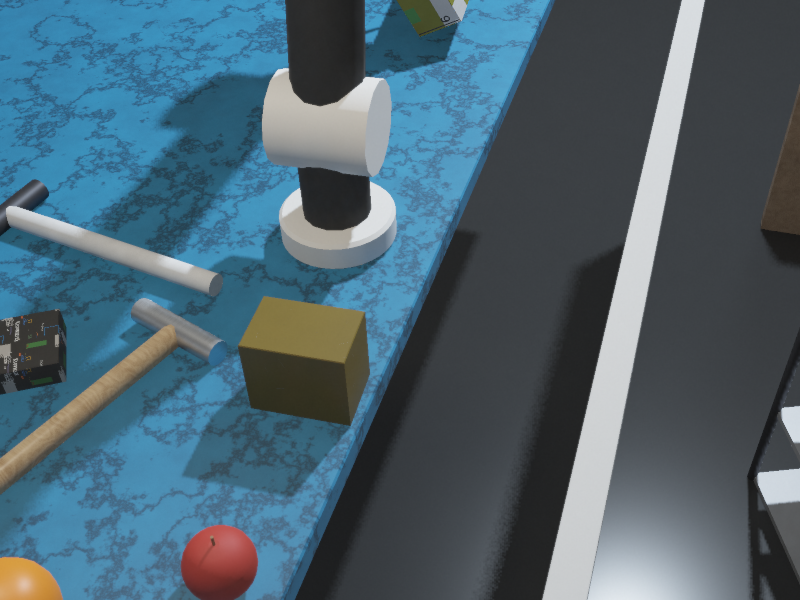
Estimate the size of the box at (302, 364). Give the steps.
Actual span: about 10.6 cm
Edges: (294, 415), (313, 304)
Span in pixels = sqrt((313 - 294)^2 + (415 - 304)^2) = 113 px
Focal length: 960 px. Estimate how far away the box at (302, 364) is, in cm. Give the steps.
Distance from the camera = focal length * actual span / span in pixels = 960 * 10.6 / 113 = 90.1 cm
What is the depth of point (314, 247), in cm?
102.8
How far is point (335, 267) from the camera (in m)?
1.04
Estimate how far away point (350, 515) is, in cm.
175.0
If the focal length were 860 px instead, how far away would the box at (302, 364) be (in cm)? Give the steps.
Distance from the camera = focal length * actual span / span in pixels = 860 * 10.6 / 113 = 80.7 cm
